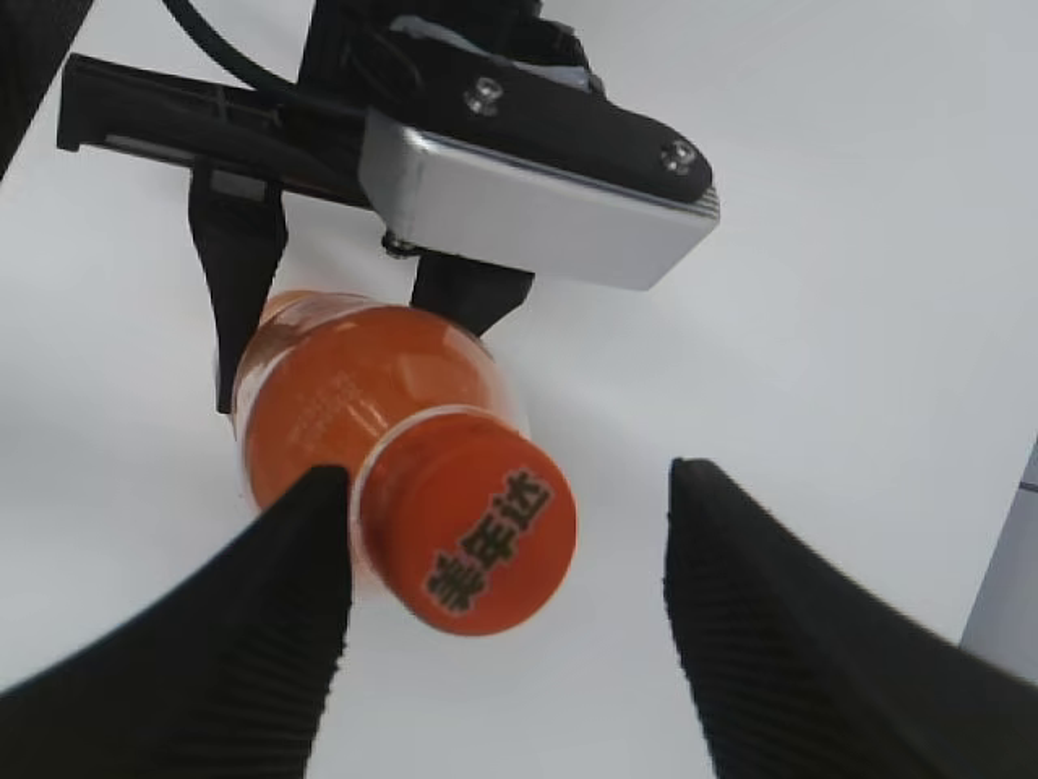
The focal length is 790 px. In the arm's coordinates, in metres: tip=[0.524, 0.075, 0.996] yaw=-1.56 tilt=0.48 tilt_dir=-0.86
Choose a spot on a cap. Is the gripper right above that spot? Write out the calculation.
Cap: pixel (474, 520)
Going straight down, the gripper lands at: (515, 526)
Offset right in the picture ≈ -0.009 m
Offset up in the picture ≈ 0.005 m
Picture right, in the arm's axes = (cos(yaw), sin(yaw)) = (cos(-1.56), sin(-1.56)) = (0.011, -1.000)
Picture up, in the arm's axes = (-sin(yaw), cos(yaw)) = (1.000, 0.011)
Move = offset right · picture right + offset up · picture up = -0.009 · (0.011, -1.000) + 0.005 · (1.000, 0.011) = (0.005, 0.009) m
Goal = tip + move = (0.524, 0.075) + (0.005, 0.009) = (0.529, 0.084) m
Length of the move = √(0.005² + 0.009²) = 0.010 m
Lined up (within 0.02 m)? 0.010 < 0.02, so yes
